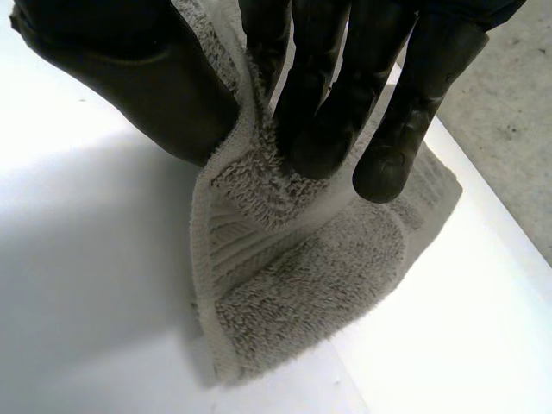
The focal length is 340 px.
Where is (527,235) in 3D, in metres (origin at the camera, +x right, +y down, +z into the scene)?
(0.422, 0.053, 0.558)

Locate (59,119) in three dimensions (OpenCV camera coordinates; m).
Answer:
(-0.135, -0.054, 0.213)

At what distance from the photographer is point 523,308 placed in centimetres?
39.2

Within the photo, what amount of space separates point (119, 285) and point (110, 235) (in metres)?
0.030

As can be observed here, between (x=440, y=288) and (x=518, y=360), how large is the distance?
109mm

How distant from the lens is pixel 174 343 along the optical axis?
0.610ft

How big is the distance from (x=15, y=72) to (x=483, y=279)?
18.14 inches

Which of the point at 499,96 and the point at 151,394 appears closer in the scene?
the point at 151,394

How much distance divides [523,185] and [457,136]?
0.132 m

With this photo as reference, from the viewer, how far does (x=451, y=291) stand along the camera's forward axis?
0.329m

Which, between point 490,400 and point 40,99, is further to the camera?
point 490,400

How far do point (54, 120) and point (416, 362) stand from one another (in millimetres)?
310

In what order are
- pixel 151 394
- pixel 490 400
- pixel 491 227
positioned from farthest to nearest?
1. pixel 491 227
2. pixel 490 400
3. pixel 151 394

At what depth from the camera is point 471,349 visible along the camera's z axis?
0.303m

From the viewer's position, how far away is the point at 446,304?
315mm

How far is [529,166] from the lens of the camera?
0.541 m

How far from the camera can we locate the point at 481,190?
0.544 m

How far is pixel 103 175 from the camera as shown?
8.31 inches

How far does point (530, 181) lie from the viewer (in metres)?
0.544

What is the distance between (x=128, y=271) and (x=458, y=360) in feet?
0.909

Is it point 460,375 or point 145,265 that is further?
point 460,375

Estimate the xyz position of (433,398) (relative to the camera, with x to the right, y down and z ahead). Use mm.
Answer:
(121, 146, 254)

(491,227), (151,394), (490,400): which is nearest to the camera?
(151,394)
